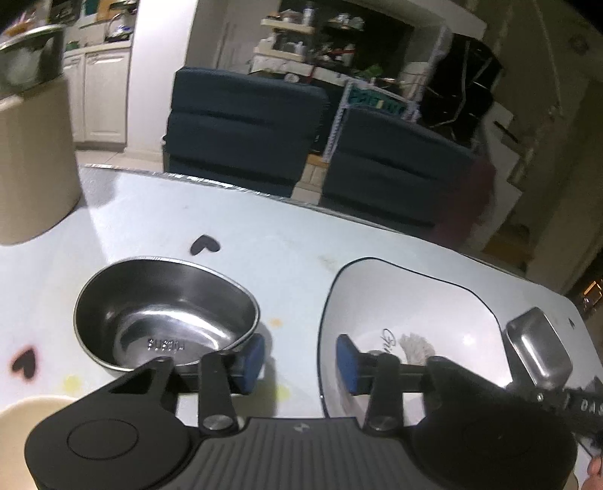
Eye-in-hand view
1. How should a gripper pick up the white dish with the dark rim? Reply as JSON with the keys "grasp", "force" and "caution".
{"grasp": "pinch the rim with one finger inside and one outside", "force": "gentle but firm", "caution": "keep it level and avoid knocking the rim, as the coating could chip"}
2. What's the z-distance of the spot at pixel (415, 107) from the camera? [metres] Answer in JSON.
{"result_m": 1.411}
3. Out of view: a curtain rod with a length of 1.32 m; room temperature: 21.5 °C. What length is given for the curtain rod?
1.32 m
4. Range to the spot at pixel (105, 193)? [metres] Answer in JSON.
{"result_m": 0.275}
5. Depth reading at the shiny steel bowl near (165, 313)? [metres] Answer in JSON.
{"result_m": 0.192}
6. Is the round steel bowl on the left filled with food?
No, it's empty.
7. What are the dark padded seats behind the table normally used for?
They are normally used for sitting on at the table.
